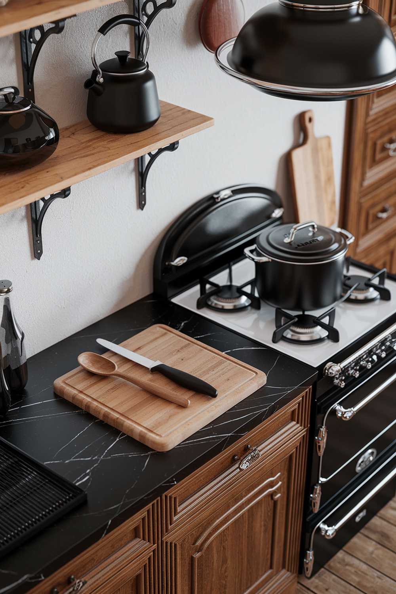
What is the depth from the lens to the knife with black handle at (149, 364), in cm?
278.9
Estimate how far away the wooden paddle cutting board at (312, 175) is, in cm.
348.7
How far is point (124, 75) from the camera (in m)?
2.705
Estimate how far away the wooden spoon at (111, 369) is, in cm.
280.0
